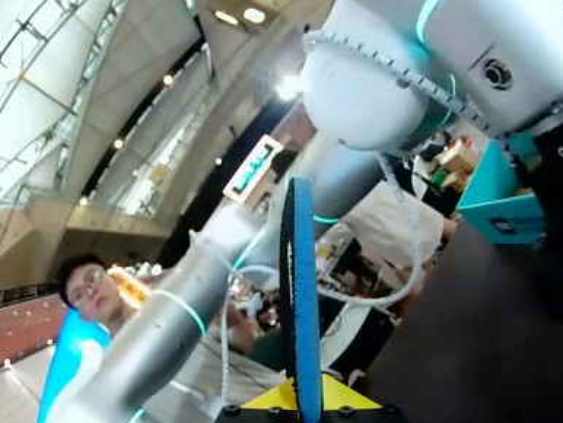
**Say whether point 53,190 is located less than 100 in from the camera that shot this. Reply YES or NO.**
NO.

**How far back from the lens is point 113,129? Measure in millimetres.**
Point 113,129 sits about 5067 mm away.

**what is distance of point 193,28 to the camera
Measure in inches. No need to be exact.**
About 206 in.

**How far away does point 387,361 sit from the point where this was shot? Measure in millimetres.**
It's about 738 mm away.

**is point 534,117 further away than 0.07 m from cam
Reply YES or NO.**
YES.

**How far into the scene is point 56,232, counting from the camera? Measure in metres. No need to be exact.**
Approximately 4.71 m.

